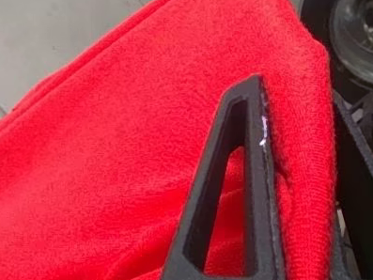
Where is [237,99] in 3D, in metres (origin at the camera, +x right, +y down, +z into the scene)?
(0.011, -0.009, 0.131)

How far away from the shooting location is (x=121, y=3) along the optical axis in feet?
5.020

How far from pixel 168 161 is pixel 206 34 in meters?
0.040

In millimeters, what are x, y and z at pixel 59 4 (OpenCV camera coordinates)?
(-284, -307, 1394)

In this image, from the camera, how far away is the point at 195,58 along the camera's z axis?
180 millimetres

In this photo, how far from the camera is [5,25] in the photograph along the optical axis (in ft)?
4.179

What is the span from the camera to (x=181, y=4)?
196 mm

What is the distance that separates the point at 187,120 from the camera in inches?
6.79

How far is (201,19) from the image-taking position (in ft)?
0.608

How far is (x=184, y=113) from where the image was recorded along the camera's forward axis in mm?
174

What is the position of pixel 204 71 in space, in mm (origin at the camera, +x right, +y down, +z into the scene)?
(5, -20, 175)

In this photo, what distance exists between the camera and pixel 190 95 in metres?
0.175

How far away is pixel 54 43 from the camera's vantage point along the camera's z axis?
133.9 centimetres
